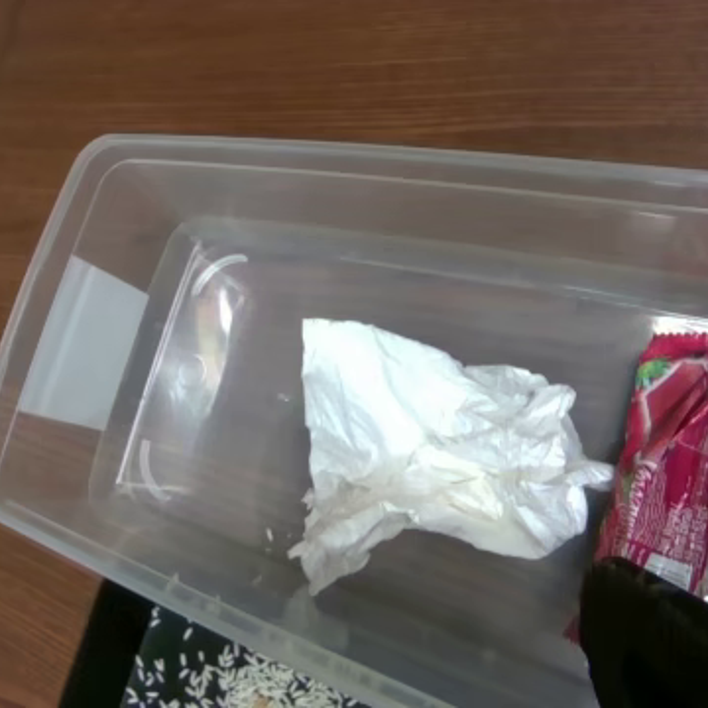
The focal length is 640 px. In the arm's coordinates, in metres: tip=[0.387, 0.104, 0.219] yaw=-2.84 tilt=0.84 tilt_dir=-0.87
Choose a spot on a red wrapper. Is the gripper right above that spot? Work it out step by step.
Red wrapper: at (695, 370)
Where the gripper would land: (468, 564)
Error right in the picture: about 0.097 m
Error up in the picture: about 0.075 m
Picture right, in the arm's axes = (cos(yaw), sin(yaw)) = (cos(-2.84), sin(-2.84)) = (-0.955, -0.297)
Picture up, in the arm's axes = (-sin(yaw), cos(yaw)) = (0.297, -0.955)
Move = error right * picture right + error up * picture up = 0.097 * (-0.955, -0.297) + 0.075 * (0.297, -0.955) = (-0.070, -0.100) m
Target = tip + move = (0.387, 0.104) + (-0.070, -0.100) = (0.317, 0.004) m
Distance to move = sqrt((-0.070)^2 + (-0.100)^2) = 0.122 m
Lined up (within 0.02 m)? 0.122 >= 0.02, so no
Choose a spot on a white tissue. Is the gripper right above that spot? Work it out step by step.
White tissue: at (445, 455)
Where the gripper would land: (468, 564)
Error right in the picture: about -0.002 m
Error up in the picture: about 0.045 m
Picture right, in the arm's axes = (cos(yaw), sin(yaw)) = (cos(-2.84), sin(-2.84)) = (-0.955, -0.297)
Picture up, in the arm's axes = (-sin(yaw), cos(yaw)) = (0.297, -0.955)
Move = error right * picture right + error up * picture up = -0.002 * (-0.955, -0.297) + 0.045 * (0.297, -0.955) = (0.015, -0.042) m
Target = tip + move = (0.387, 0.104) + (0.015, -0.042) = (0.402, 0.062) m
Distance to move = sqrt(0.015^2 + (-0.042)^2) = 0.045 m
Lined up (within 0.02 m)? 0.045 >= 0.02, so no
